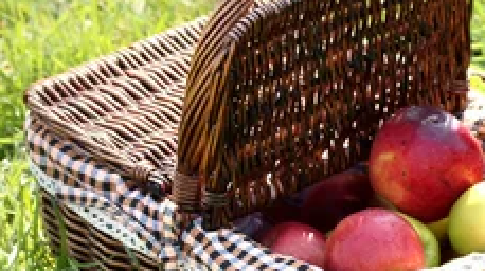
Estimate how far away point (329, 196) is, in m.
2.967
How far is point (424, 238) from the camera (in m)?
2.848
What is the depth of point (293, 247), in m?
2.758
